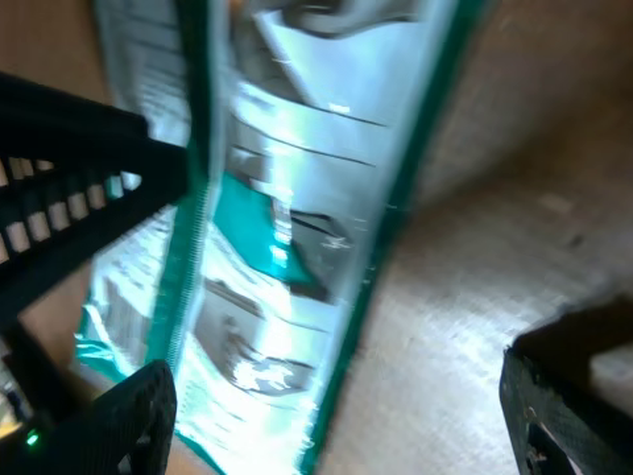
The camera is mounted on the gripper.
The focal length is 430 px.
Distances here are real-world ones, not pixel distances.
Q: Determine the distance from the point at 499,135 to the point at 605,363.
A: 4.9 centimeters
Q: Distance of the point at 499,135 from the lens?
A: 8.2 centimeters
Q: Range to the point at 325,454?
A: 14.9 centimeters
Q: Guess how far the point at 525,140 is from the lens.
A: 7.9 centimeters
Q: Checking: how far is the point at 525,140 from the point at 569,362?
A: 4.6 centimeters
